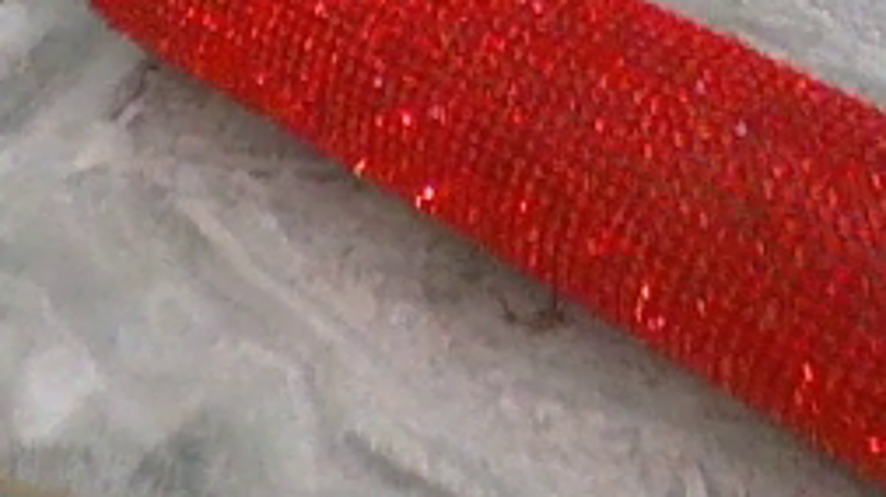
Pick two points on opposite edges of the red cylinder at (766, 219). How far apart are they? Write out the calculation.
Real size ≈ 3.7 cm
Edge pixels: (694, 370), (831, 87)
Size in the image = √((831 - 694)² + (370 - 87)²) = 314 px
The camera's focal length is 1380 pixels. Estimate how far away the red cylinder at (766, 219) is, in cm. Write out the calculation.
Depth = focal length · real size / size in the image = 1380 · 3.7 / 314 = 16.3 cm
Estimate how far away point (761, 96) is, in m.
0.160
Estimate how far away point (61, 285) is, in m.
0.196
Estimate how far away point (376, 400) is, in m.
0.181
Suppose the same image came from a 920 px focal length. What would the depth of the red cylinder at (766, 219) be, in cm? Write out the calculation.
Depth = focal length · real size / size in the image = 920 · 3.7 / 314 = 10.8 cm
